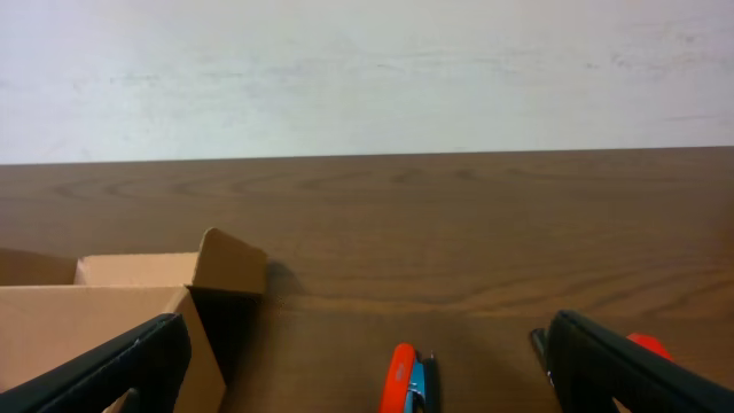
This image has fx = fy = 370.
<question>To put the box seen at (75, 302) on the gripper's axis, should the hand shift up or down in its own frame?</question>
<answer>down</answer>
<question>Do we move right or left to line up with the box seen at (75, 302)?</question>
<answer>left</answer>
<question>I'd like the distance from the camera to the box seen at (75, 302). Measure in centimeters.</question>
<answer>22.4</answer>
